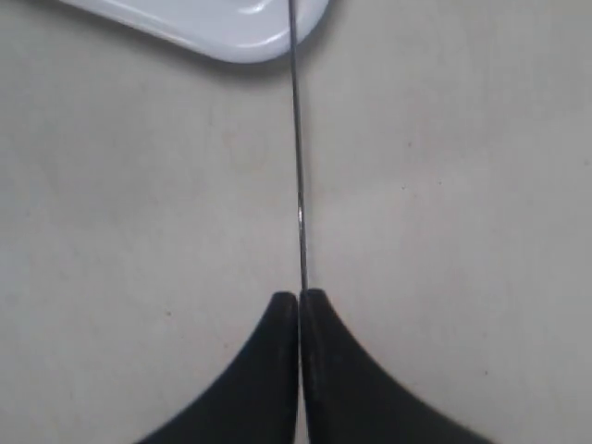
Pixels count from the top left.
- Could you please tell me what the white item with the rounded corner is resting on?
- The white item is on the pale, lightly speckled surface.
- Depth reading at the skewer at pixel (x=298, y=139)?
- 17.8 cm
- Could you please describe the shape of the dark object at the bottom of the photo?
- Roughly triangular, pointing upward
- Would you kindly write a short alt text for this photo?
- A wrist-camera view of a dark gripper and a thin rod above a pale surface, with part of a white item at the top.
